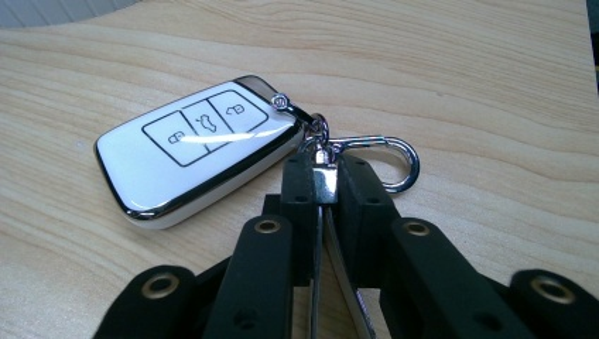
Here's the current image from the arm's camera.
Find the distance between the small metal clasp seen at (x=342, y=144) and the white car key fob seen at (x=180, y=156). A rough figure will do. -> 5 centimetres
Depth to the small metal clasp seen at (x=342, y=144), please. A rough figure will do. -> 10 centimetres
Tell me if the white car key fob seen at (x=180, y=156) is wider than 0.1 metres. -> No
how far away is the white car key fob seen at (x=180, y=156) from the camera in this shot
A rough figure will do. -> 10 centimetres
